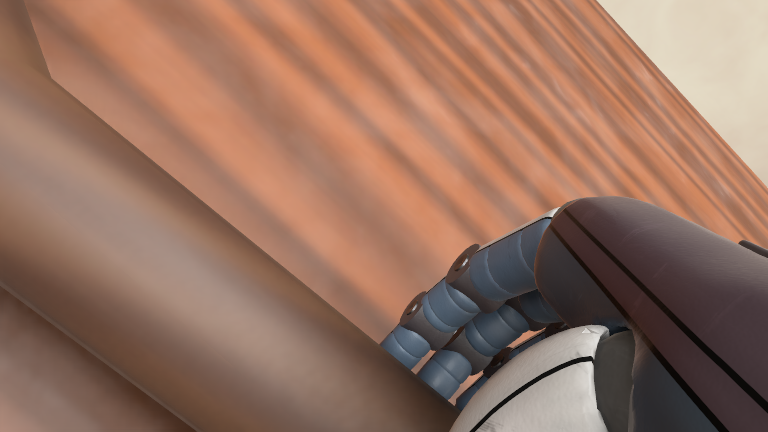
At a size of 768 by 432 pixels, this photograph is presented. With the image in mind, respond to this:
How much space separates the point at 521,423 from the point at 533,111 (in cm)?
32.9

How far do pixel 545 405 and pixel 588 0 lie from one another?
0.606m

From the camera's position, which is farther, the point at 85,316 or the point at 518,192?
the point at 518,192

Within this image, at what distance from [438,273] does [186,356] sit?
137mm

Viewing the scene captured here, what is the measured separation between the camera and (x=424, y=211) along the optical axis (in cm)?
25.7

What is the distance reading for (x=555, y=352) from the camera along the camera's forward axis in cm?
7.7

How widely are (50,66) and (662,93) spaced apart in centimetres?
57.0

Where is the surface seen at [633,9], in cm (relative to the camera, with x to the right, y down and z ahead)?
(114.8, -95.0, 266.0)

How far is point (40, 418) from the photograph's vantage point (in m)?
0.133

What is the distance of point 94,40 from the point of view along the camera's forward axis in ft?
0.639

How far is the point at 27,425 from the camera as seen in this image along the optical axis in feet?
0.430

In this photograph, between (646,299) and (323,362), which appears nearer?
(646,299)

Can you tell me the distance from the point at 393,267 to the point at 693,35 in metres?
2.911

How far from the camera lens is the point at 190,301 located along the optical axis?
0.397ft

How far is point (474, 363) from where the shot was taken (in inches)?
6.51

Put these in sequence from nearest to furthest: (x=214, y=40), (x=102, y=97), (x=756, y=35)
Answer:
(x=102, y=97) < (x=214, y=40) < (x=756, y=35)

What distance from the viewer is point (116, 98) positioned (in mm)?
189

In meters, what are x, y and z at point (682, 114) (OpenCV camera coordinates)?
(0.308, -0.105, 0.596)

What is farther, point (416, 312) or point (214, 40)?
point (214, 40)

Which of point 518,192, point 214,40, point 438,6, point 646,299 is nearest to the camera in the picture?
point 646,299

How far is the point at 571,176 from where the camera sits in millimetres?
366

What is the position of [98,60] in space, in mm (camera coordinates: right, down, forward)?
(-95, -52, 192)

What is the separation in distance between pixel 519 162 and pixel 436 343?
7.78 inches
